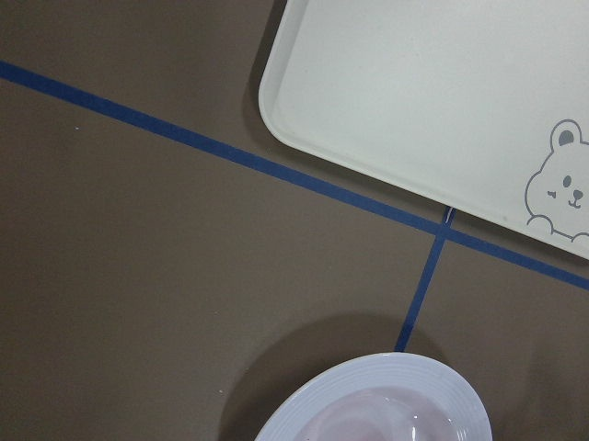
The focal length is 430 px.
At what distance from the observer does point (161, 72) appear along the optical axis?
288 mm

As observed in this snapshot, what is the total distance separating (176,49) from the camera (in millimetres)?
289

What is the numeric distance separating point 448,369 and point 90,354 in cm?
26.9

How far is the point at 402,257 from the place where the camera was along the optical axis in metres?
0.354

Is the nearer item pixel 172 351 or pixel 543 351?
pixel 172 351

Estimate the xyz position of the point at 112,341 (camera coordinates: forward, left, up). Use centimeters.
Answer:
(30.2, 12.9, -8.4)

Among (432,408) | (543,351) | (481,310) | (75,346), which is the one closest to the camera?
(75,346)

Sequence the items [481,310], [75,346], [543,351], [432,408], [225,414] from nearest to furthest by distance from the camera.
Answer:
[75,346] < [225,414] < [432,408] < [481,310] < [543,351]

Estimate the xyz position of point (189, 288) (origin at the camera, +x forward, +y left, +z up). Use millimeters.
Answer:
(311, 77, -48)

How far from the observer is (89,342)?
29.8 centimetres

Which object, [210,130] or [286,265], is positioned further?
[286,265]

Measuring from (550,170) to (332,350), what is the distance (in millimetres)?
249

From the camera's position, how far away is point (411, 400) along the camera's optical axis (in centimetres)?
35.1

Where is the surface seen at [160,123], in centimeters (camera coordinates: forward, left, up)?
(29.1, 9.1, 6.8)

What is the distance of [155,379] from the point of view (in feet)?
1.026

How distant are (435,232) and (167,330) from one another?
0.744ft

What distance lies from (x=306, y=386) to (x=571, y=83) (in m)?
0.342

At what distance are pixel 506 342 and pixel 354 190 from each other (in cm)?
20.9

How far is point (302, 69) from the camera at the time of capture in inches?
12.16

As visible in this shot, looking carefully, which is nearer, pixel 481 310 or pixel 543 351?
pixel 481 310

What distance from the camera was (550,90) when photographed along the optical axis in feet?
1.208

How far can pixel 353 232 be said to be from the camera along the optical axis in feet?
1.115

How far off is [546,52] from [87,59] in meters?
0.360
